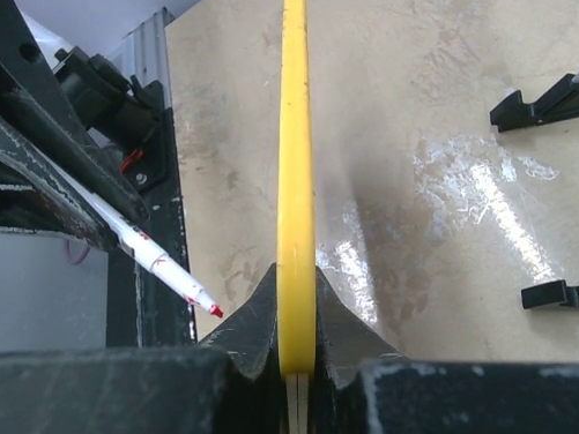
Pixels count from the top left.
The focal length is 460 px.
How far into the scene is the marker at x=168, y=270, counting from the camera? Answer: 17.2 centimetres
The point at x=417, y=299 — depth? Answer: 33.7 centimetres
Not the pixel distance, the real one: how far is the point at x=133, y=36 from the marker at x=168, y=270? Answer: 74.7 centimetres
At what distance from the camera does the point at x=541, y=62 appear? Answer: 37.2 centimetres
